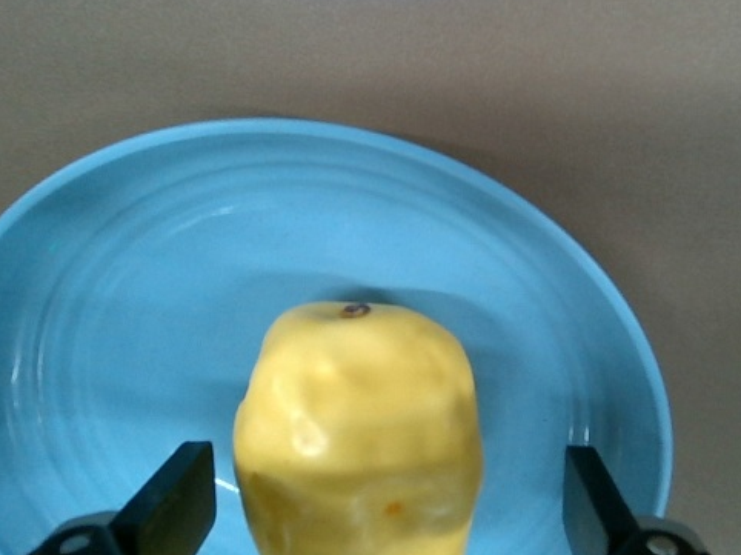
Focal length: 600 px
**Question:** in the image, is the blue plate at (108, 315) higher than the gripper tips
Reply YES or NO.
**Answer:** YES

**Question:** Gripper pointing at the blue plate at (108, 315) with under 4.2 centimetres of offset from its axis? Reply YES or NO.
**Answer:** NO

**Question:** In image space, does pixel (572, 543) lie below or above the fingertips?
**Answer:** below

